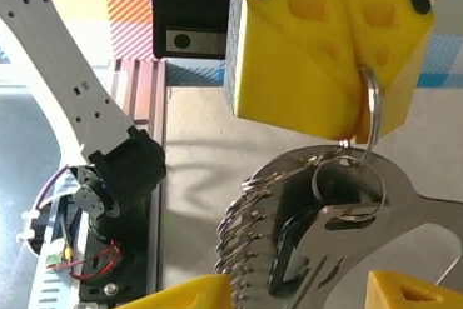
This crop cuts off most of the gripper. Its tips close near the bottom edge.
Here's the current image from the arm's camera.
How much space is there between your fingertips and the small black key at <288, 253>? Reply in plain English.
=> My estimate: 41 mm.
